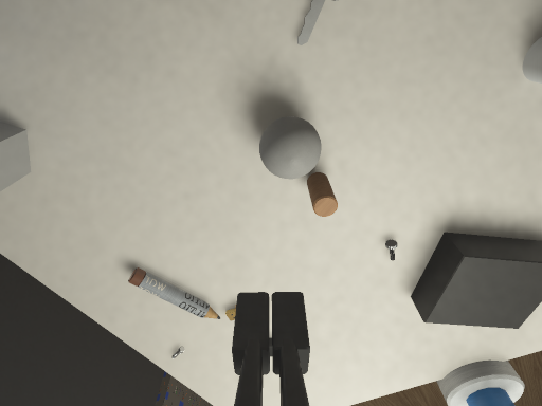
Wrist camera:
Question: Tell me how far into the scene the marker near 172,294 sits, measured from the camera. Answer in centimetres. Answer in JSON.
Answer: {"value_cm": 27.3}

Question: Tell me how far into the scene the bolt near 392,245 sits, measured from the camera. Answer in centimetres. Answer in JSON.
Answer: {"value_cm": 25.3}

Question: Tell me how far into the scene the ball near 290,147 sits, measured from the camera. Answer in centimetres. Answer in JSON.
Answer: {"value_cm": 17.4}

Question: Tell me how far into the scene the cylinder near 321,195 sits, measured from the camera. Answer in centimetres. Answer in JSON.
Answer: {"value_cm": 19.6}

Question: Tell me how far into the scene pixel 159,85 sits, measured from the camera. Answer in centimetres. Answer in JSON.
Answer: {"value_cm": 19.1}

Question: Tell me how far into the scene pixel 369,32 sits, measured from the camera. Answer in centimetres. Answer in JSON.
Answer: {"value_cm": 17.8}

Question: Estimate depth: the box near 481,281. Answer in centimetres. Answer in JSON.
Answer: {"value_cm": 24.4}

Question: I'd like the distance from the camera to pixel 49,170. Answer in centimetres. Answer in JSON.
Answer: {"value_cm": 22.1}

